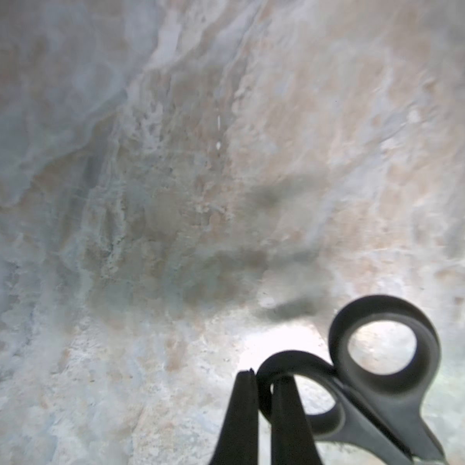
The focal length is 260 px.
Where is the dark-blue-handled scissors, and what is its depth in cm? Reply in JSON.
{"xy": [374, 419], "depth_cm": 9.5}
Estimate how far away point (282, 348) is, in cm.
13.1
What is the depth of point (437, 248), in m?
0.127
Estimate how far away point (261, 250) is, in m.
0.120
